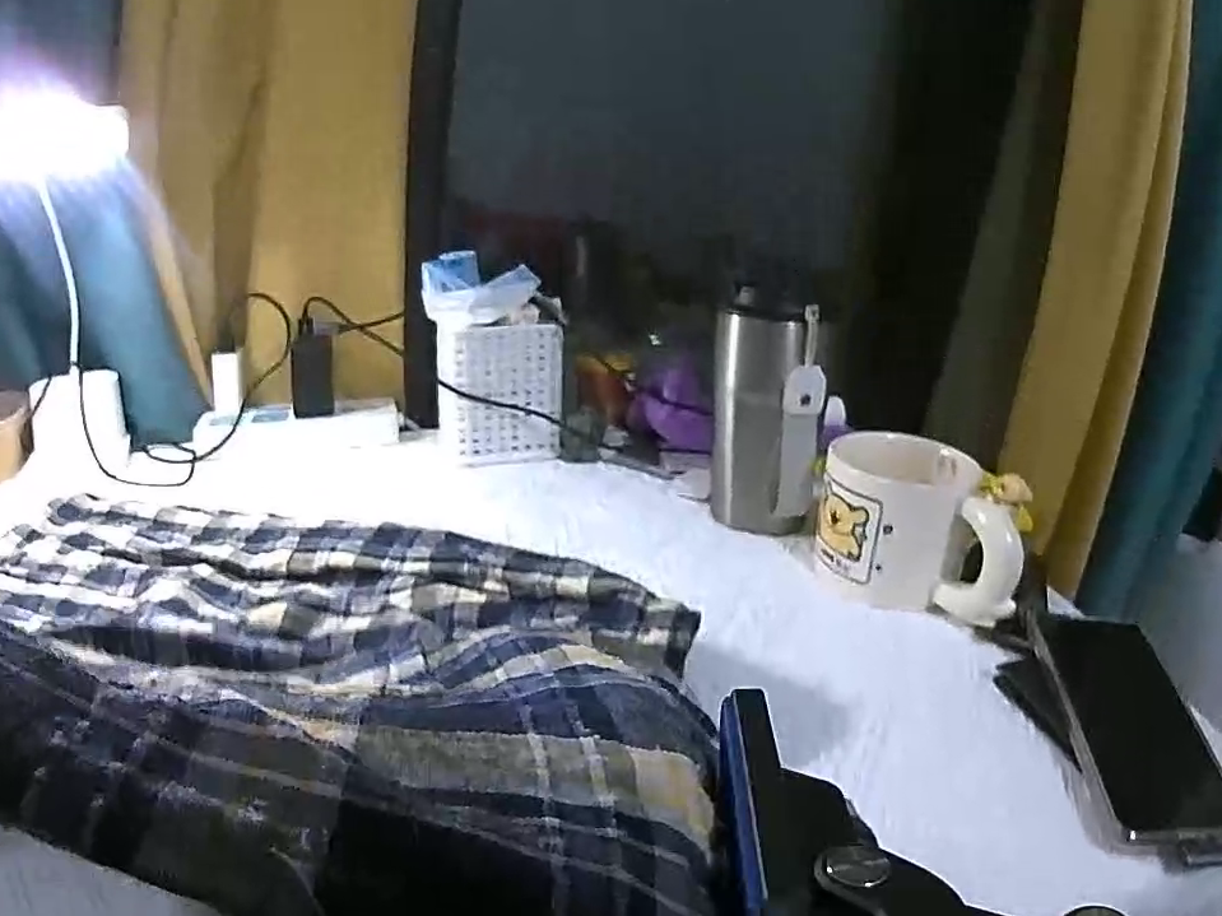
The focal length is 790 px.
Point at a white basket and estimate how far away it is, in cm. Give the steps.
Pixel: (506, 359)
Edge pixels: (438, 395), (560, 391)
Apparent size = √((560 - 438)² + (395 - 391)²) = 122 px
Physical size ≈ 9.9 cm
Distance = focal length · physical size / apparent size = 790 · 9.9 / 122 = 64.1 cm
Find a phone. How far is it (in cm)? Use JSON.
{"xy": [1143, 757], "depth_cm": 29.8}
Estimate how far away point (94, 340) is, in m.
0.549
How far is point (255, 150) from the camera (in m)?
0.542
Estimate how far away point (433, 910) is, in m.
0.069
